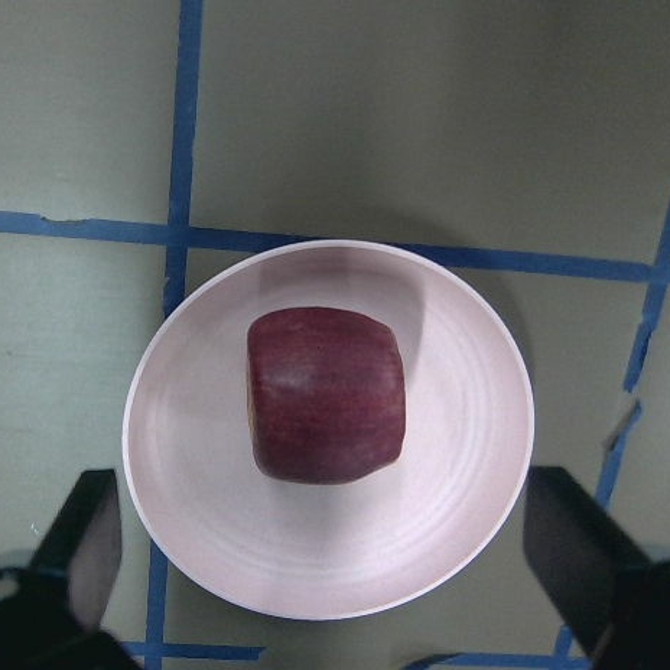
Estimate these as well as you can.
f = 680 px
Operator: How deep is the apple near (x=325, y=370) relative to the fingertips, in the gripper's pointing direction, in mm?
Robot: About 105 mm.
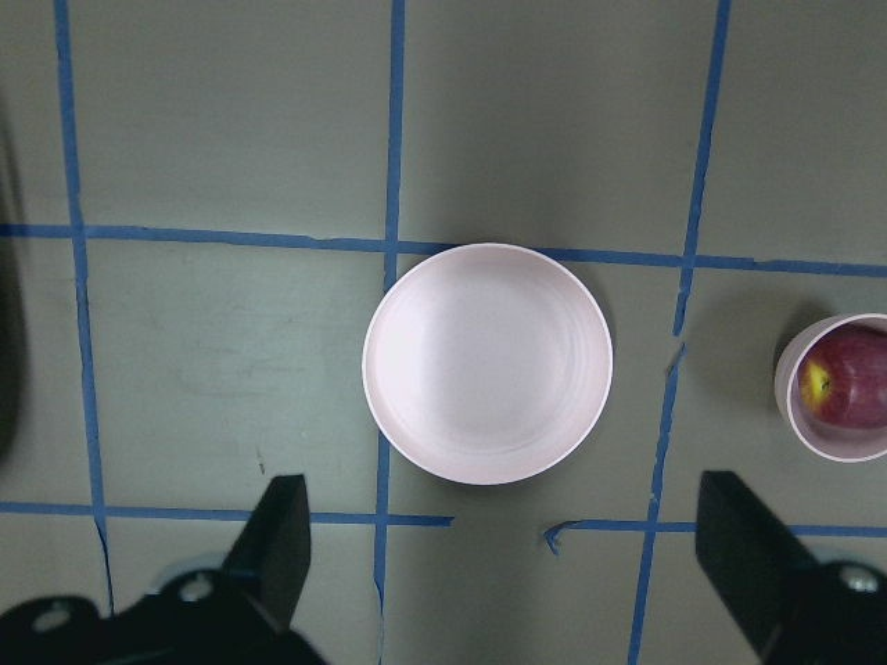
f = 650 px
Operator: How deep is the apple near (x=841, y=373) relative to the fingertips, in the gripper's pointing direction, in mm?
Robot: About 335 mm.
